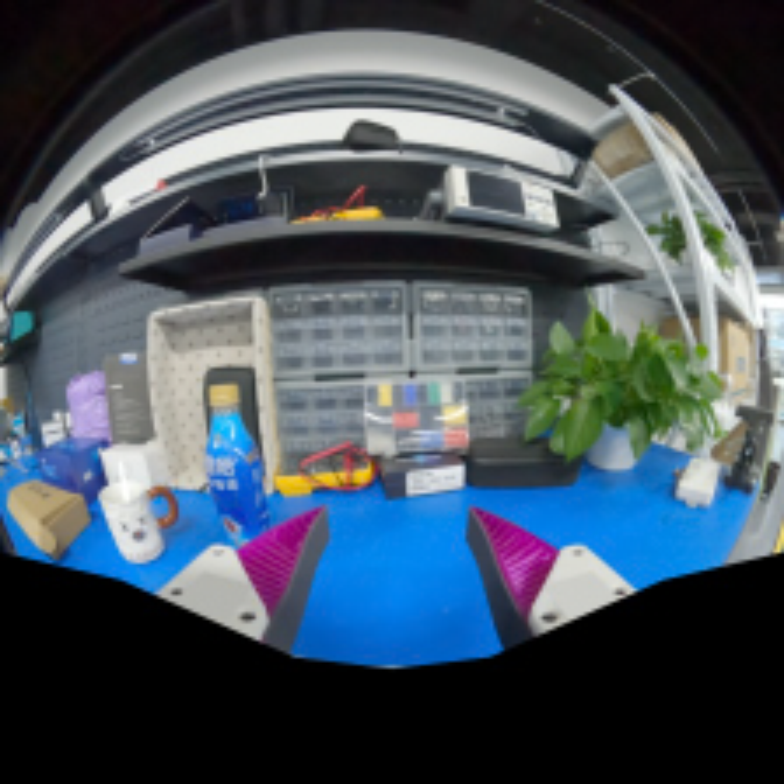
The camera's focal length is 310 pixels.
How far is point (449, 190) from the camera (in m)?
0.416
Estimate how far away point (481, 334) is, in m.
0.622
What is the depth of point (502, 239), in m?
0.455
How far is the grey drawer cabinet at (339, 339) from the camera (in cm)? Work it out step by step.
Physical size ≈ 17.4 cm
Edges: (339, 285), (339, 372)
Size in pixels = 372 - 285 = 87 px
Distance from the camera = focal length · physical size / size in pixels = 310 · 17.4 / 87 = 62.0 cm
